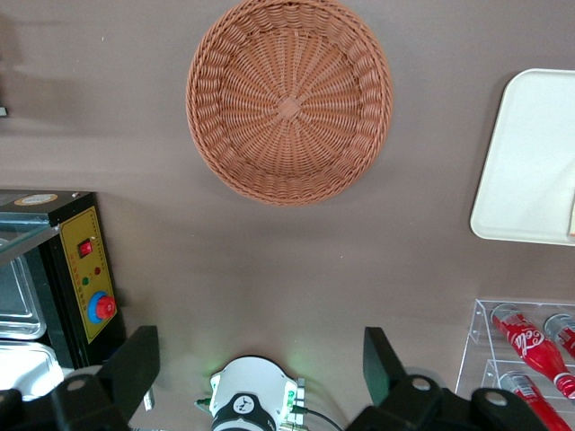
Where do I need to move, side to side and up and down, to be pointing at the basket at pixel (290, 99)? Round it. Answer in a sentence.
Jog 2 centimeters right and 17 centimeters up.

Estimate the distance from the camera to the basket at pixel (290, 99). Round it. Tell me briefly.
Looks like 53 centimeters.

